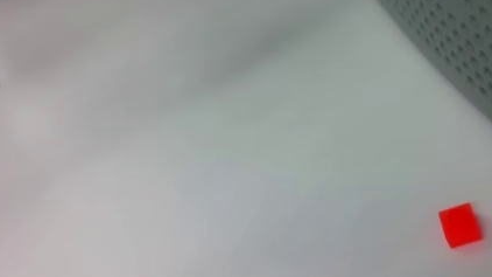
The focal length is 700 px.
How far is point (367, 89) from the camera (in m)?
0.42
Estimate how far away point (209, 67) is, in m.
0.50
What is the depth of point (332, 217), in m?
0.37
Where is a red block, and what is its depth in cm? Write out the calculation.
Pixel: (461, 226)
Edges: (455, 205), (467, 246)
Size in pixels = √((467 - 455)² + (246 - 205)²) = 43 px
Actual size ≈ 1.9 cm
Depth = focal length × actual size / size in pixels = 700 × 1.9 / 43 = 30.9 cm
